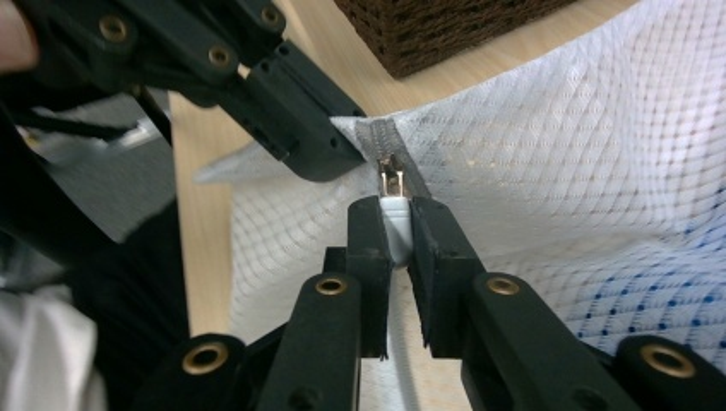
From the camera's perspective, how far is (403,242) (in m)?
0.09

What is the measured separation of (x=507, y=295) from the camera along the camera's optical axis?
0.06 m

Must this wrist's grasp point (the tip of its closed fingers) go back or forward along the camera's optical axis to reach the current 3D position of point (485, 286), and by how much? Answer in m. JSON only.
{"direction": "back", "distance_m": 0.046}

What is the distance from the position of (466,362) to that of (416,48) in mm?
206

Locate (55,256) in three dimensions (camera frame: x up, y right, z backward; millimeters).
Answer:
(-53, -316, -381)

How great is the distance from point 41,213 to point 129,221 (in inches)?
31.81

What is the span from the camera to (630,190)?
5.69 inches

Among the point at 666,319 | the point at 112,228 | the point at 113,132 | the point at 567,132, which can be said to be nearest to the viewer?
the point at 666,319

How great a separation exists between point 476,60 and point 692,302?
18.5 centimetres

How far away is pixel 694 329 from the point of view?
0.10 metres

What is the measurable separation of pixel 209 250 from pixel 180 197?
49 millimetres

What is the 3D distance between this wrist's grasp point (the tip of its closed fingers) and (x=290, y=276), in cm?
8.3

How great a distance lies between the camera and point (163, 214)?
1.030 ft

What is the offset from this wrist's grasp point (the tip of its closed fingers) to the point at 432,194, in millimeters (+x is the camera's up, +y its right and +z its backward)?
(10, 13, -6)

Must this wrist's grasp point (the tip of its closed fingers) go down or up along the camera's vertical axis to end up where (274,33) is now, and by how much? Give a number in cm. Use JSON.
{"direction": "up", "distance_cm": 5.9}

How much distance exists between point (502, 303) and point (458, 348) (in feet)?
0.06

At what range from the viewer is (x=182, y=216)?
0.23m

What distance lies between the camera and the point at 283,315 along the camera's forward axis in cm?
17.7

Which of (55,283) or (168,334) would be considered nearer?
(168,334)

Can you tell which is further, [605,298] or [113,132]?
[113,132]

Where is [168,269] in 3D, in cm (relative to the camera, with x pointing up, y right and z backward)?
(-4.7, -14.2, -27.1)

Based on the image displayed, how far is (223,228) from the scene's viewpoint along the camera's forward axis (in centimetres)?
21.4

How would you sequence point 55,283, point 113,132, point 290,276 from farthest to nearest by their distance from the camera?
point 113,132 > point 55,283 > point 290,276

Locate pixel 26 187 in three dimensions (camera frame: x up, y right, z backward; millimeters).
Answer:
(16, -304, -335)

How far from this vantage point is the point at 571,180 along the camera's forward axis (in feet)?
0.46

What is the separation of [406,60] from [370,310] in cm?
20.0

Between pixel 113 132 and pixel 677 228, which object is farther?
pixel 113 132
